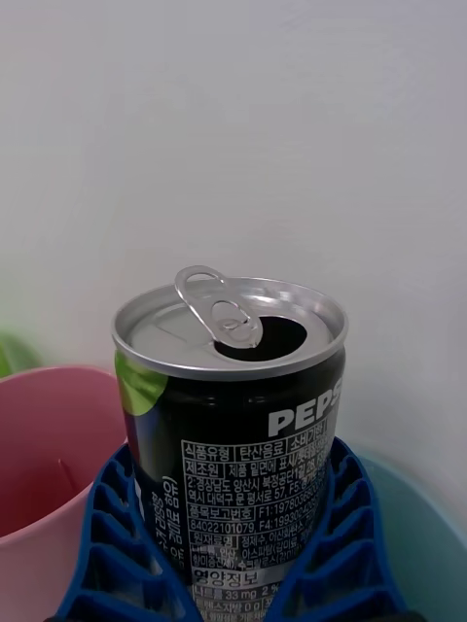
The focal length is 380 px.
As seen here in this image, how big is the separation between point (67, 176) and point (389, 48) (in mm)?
212

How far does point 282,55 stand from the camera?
0.164 m

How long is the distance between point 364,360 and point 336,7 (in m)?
0.157

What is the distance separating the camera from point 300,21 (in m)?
0.155

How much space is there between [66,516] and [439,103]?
0.875ft

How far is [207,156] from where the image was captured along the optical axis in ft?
0.665

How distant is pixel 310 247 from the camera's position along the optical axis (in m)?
0.192

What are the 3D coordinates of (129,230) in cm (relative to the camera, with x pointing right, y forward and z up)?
(-6.6, 25.4, 5.5)

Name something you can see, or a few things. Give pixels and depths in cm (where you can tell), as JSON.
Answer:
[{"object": "can", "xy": [234, 428]}, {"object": "pink bin", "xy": [40, 457], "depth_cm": 34.7}]

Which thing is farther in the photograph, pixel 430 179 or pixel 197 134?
pixel 197 134

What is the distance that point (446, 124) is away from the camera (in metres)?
0.144

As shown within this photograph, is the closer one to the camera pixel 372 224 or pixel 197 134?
pixel 372 224

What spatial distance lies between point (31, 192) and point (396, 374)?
0.287m

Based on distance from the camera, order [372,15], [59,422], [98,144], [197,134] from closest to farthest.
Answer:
1. [372,15]
2. [197,134]
3. [98,144]
4. [59,422]

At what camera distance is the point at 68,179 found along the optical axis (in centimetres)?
26.6

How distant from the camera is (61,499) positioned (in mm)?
355

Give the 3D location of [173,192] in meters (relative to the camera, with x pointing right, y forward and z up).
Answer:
(-0.033, 0.224, 0.071)

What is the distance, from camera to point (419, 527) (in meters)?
0.200
